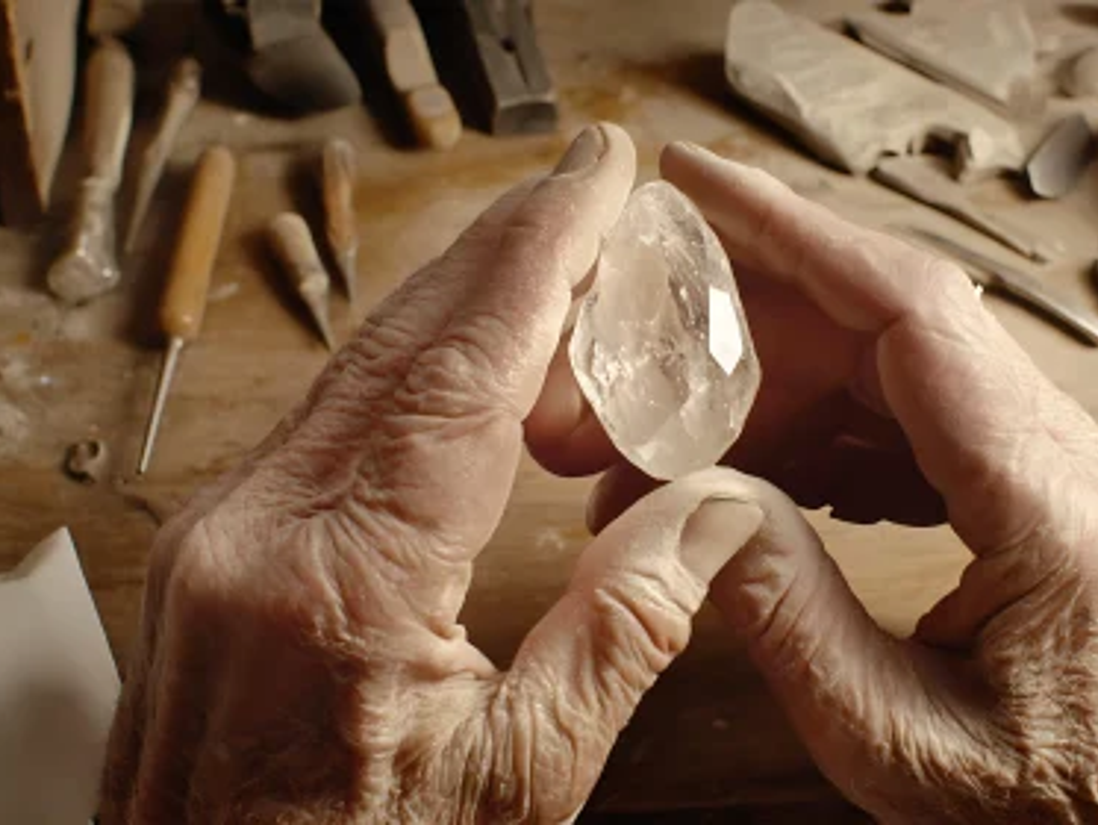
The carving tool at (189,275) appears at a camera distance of 104cm.
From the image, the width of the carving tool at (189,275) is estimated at 2cm.
